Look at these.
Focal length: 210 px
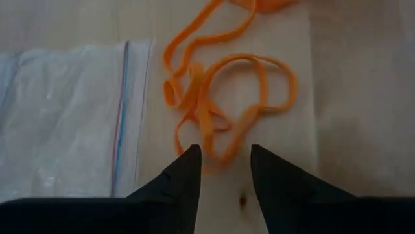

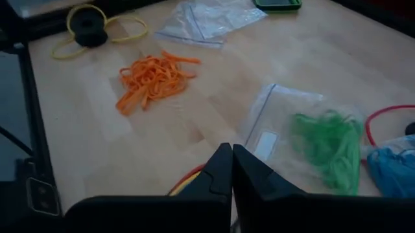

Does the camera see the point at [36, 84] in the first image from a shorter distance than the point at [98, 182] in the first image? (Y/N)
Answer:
N
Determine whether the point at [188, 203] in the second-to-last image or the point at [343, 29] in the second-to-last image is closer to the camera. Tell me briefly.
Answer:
Should be the point at [188, 203] in the second-to-last image.
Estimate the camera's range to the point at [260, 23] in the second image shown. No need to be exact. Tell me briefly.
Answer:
The camera is 50 centimeters from the point at [260, 23] in the second image shown.
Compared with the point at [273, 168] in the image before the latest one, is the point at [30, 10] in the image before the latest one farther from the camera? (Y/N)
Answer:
Y
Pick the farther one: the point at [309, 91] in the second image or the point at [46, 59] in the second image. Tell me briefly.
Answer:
The point at [46, 59] in the second image sits farther back.
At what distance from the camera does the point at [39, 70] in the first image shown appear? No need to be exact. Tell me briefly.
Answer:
That's 17 centimeters.
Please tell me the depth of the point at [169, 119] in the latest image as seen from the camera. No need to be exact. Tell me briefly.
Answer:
34 centimeters.
